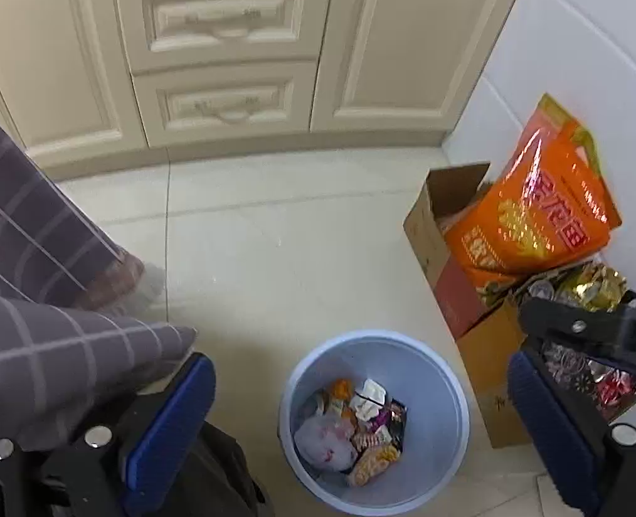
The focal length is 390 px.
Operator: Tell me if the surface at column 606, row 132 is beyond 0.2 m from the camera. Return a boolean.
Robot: true
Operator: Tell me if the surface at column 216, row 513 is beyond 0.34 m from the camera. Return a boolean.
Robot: false
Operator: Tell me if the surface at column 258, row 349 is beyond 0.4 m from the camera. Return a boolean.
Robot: true
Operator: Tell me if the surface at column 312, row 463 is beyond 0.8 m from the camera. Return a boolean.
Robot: false
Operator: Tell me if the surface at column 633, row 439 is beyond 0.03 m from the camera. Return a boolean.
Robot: true
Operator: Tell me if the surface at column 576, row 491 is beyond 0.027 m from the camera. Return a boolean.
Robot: true
